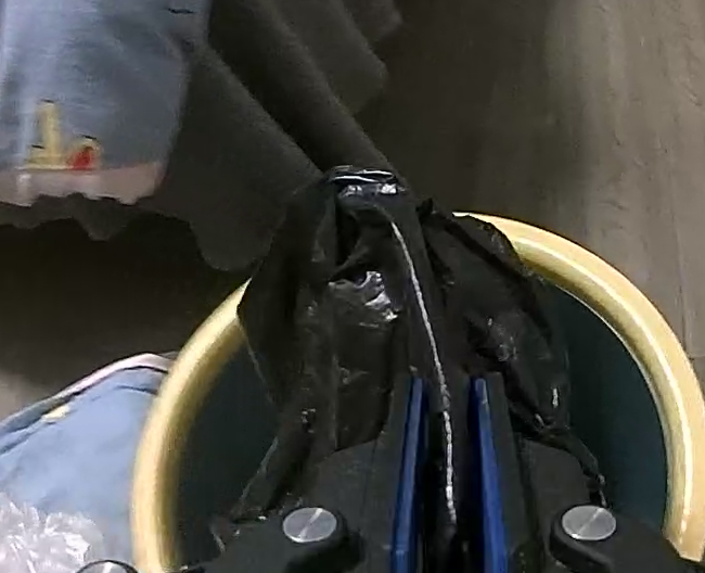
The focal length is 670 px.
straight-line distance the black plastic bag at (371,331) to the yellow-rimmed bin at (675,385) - 166 mm
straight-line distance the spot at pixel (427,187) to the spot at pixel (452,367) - 616 mm
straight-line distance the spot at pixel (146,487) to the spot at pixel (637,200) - 527 mm
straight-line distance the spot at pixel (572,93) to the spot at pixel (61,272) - 699 mm
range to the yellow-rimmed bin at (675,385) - 244 mm
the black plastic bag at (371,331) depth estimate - 140 mm
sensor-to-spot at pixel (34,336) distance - 805 mm
